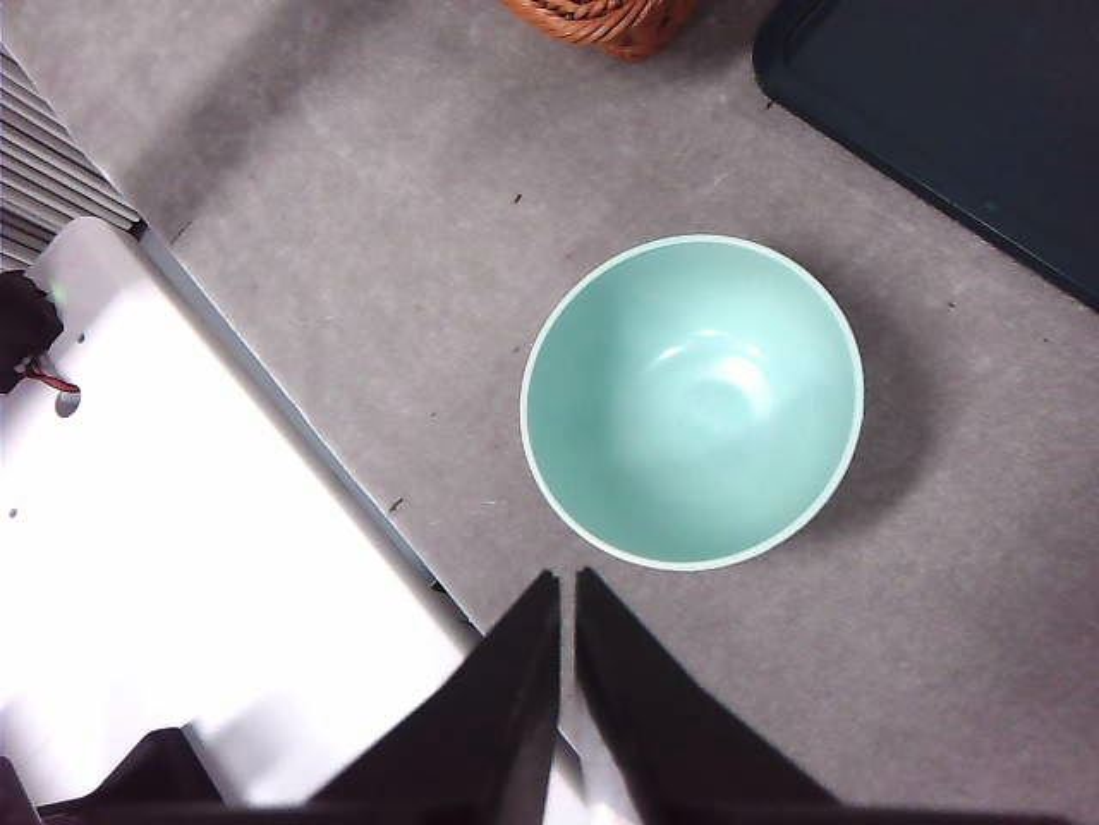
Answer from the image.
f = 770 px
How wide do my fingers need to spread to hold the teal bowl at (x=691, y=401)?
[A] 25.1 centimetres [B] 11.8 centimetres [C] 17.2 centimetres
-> B
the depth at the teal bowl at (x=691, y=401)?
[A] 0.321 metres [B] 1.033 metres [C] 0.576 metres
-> A
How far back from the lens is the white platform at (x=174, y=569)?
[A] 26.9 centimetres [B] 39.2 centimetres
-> B
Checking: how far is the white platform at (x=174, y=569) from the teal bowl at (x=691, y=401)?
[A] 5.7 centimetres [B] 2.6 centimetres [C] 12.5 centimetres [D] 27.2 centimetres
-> D
